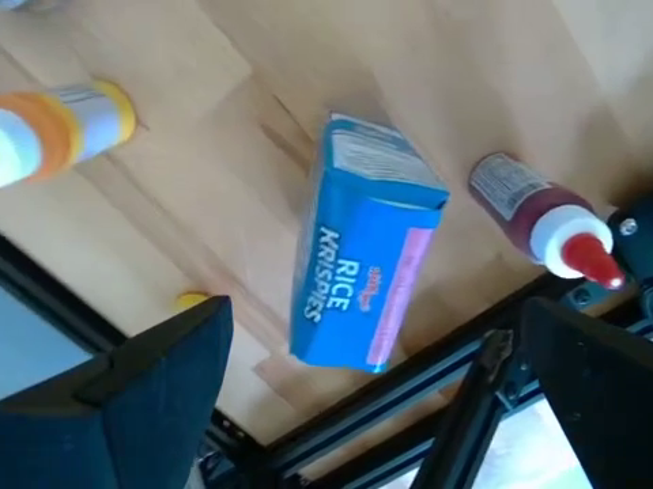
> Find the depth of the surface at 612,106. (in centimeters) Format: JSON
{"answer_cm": 23.9}
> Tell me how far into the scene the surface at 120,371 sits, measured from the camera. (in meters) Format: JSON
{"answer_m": 0.068}
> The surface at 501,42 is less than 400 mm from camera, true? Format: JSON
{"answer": true}
